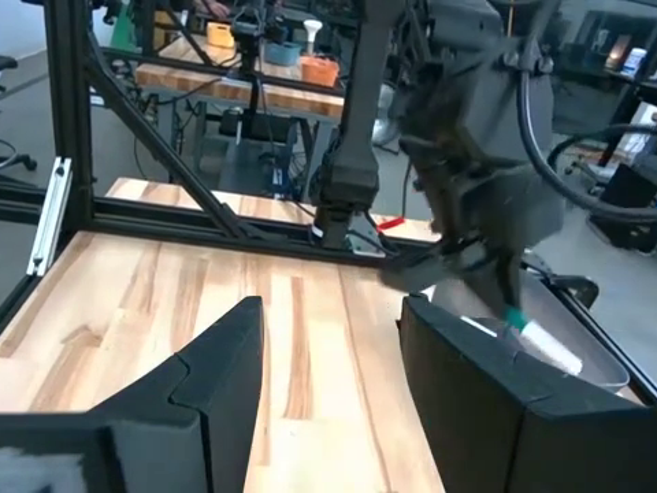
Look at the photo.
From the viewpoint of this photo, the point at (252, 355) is 86mm away.
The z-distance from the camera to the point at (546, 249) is 3105mm.
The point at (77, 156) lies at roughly 547mm from the camera.
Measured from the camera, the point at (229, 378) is 70mm away.
